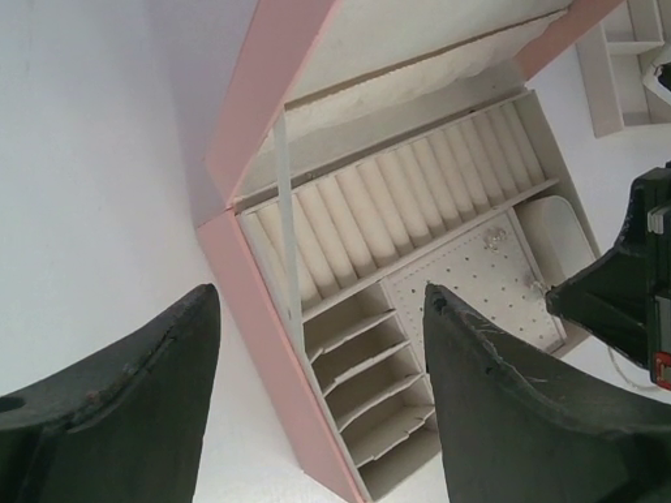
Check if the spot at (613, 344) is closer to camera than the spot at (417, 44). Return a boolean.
False
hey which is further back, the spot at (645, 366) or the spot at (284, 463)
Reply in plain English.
the spot at (284, 463)
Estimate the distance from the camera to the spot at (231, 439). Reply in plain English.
I'd estimate 34.6 cm.
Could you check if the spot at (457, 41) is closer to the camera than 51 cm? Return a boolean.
True
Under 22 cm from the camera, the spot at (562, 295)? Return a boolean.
False
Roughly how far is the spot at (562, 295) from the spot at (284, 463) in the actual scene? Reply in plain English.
20.0 cm or so.
